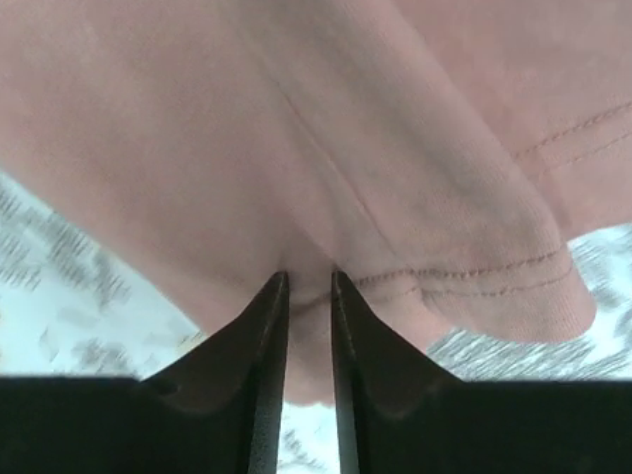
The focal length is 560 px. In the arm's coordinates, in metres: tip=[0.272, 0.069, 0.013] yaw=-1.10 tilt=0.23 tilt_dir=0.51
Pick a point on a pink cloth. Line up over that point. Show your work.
Pink cloth: at (412, 78)
Where the gripper would land: (308, 270)
Error right in the image ~ 0.022 m
Error up in the image ~ 0.057 m
Image right, in the arm's axes = (cos(yaw), sin(yaw)) = (cos(-1.10), sin(-1.10)) = (0.454, -0.891)
Image up, in the arm's axes = (-sin(yaw), cos(yaw)) = (0.891, 0.454)
Move = error right * image right + error up * image up = 0.022 * (0.454, -0.891) + 0.057 * (0.891, 0.454) = (0.061, 0.006) m
New position = tip + move = (0.272, 0.069) + (0.061, 0.006) = (0.333, 0.075) m
Distance to move = sqrt(0.061**2 + 0.006**2) = 0.061 m
Lined up before the move (within 0.02 m)? 0.061 >= 0.02, so no
